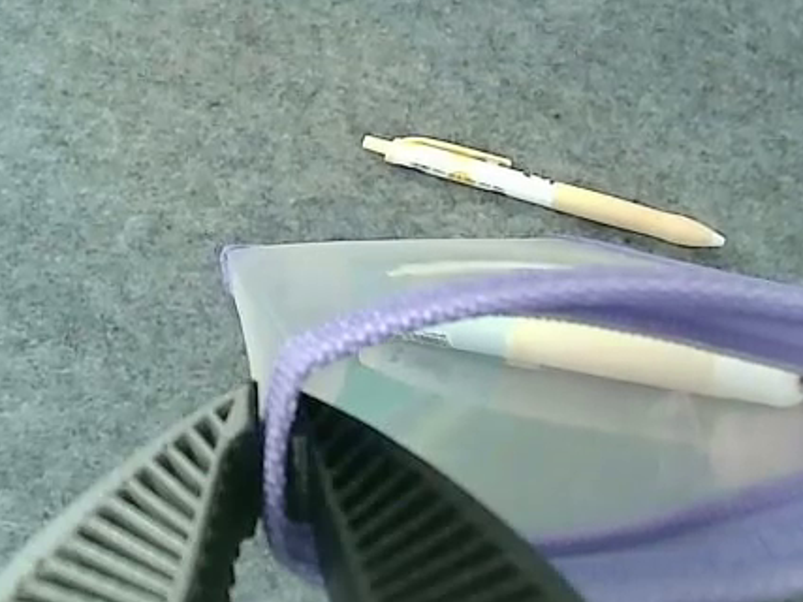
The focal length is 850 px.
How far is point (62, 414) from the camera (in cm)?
28.8
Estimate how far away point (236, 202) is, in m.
0.326
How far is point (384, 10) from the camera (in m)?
0.369
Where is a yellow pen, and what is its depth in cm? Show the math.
Position in the image: (540, 187)
Edges: (366, 137), (723, 240)
Size in pixels = sqrt((723 - 366)**2 + (240 - 137)**2) = 372 px
Real size ~ 14.4 cm
Distance from the camera = focal length * real size / size in pixels = 850 * 14.4 / 372 = 32.9 cm
